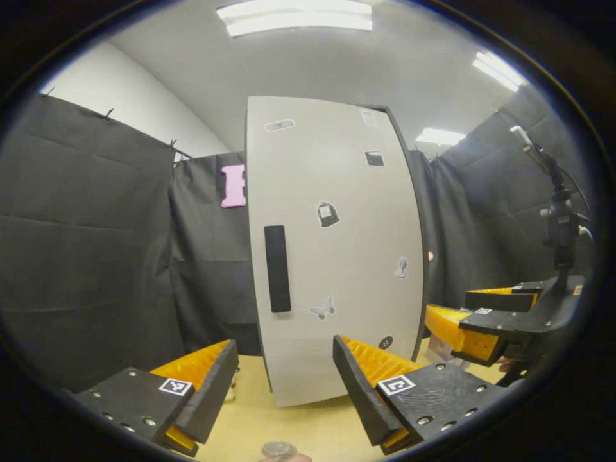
### Roughly how far is point (175, 276) from point (206, 163) in the actual scene? Tell me briefly.
I'd say 586 mm.

### Is point (428, 178) in front of point (175, 276), as seen from the camera?
no

### Tell me the distance between the camera and point (450, 201). Tell me briefly.
About 955 mm.

### How long would a straight line from point (201, 299) to point (226, 218) be? Tell me briefly.
approx 396 mm

### how far away is point (195, 190) from the camera in this shot
Tell me briefly.
It's about 777 mm away.

